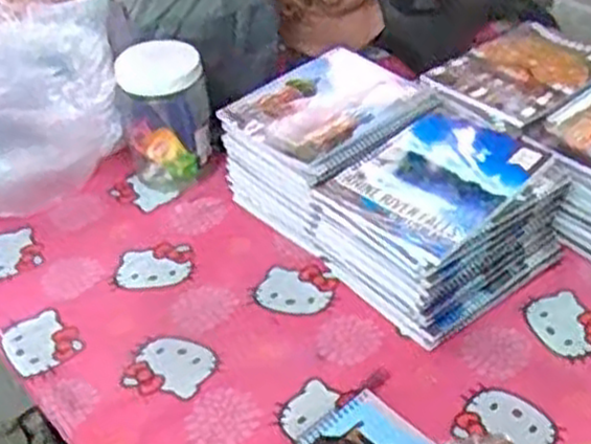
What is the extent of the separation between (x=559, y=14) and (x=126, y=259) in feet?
2.965

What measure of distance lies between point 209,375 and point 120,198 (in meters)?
0.293

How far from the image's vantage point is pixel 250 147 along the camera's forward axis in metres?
0.888

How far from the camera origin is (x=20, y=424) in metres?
1.213

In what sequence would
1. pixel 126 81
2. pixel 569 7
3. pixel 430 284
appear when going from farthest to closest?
pixel 569 7 → pixel 126 81 → pixel 430 284

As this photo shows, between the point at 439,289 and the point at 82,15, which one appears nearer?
the point at 439,289

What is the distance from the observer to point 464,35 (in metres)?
1.198

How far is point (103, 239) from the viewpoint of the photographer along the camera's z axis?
920mm

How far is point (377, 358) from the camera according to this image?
0.777 metres

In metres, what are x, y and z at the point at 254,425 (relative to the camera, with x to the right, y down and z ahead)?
(-0.036, 0.181, 0.724)

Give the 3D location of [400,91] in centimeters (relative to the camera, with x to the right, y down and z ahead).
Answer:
(11.7, -14.6, 91.2)

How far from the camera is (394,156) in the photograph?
0.828 metres

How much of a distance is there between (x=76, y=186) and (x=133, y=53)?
6.57 inches

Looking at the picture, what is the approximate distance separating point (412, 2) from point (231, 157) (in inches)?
15.87

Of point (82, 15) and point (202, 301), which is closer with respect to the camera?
point (202, 301)

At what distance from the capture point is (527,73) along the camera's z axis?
0.916 meters

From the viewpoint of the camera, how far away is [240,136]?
2.935 feet

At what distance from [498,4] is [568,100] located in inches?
14.16

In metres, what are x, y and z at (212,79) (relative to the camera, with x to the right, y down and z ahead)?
(-0.101, -0.175, 0.998)

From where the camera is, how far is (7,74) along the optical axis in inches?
33.02

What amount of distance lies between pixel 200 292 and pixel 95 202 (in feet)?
0.589

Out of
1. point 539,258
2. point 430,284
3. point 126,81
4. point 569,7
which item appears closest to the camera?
point 430,284
